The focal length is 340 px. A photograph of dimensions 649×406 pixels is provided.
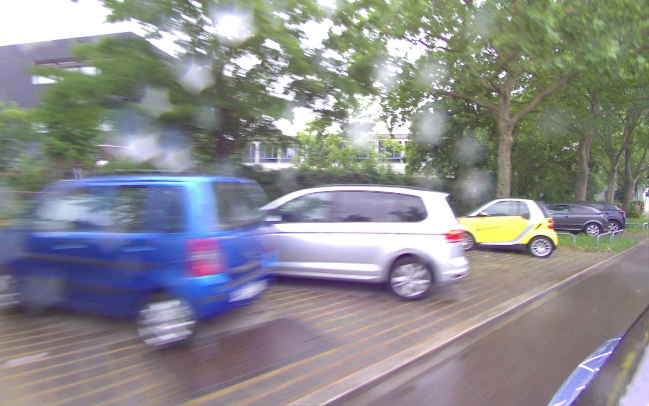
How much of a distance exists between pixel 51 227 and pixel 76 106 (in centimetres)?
426

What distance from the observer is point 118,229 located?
138 inches

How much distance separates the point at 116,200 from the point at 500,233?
9712 mm

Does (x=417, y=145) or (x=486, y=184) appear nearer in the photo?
(x=417, y=145)

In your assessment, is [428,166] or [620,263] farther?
[428,166]

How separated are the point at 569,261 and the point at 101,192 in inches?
384

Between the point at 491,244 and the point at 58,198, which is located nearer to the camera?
the point at 58,198

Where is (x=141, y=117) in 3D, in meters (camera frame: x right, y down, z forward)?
(-3.66, -1.61, 6.88)

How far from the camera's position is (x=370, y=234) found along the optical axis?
494 cm

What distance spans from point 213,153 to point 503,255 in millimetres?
8754

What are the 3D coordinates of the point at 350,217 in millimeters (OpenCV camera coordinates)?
(462, 265, 5092)

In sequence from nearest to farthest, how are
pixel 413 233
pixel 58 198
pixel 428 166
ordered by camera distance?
pixel 58 198 < pixel 413 233 < pixel 428 166

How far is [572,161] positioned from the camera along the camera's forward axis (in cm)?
3381

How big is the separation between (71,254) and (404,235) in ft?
13.3

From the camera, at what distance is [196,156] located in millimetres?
9252

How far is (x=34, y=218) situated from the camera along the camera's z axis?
374 cm

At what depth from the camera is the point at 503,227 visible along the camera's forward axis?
9.13 m

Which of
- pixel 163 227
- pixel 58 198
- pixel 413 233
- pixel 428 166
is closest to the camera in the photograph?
pixel 163 227

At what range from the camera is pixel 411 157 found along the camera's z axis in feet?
64.3

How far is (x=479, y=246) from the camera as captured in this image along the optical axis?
10.1m

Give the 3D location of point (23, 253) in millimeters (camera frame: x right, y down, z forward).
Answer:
(-3224, 568, 3649)

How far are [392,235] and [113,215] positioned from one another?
139 inches

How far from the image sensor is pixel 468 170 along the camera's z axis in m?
20.4
